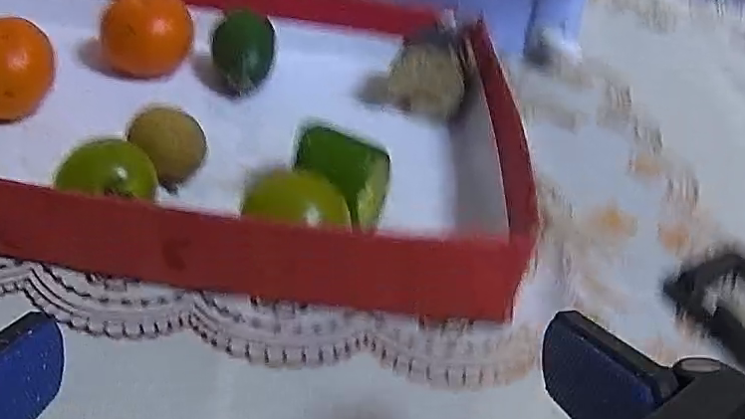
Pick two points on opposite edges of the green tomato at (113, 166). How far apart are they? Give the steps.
True size ≈ 2.9 cm
Edges: (62, 161), (156, 171)
Size in pixels = √((156 − 62)² + (171 − 161)²) = 95 px
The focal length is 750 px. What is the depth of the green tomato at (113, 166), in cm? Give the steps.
Distance from the camera = focal length × true size ÷ size in pixels = 750 × 2.9 ÷ 95 = 22.9 cm
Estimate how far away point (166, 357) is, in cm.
19.6
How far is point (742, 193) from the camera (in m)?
0.315
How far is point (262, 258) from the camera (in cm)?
20.7
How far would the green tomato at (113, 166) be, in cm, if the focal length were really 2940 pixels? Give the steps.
Distance from the camera = focal length × true size ÷ size in pixels = 2940 × 2.9 ÷ 95 = 89.7 cm
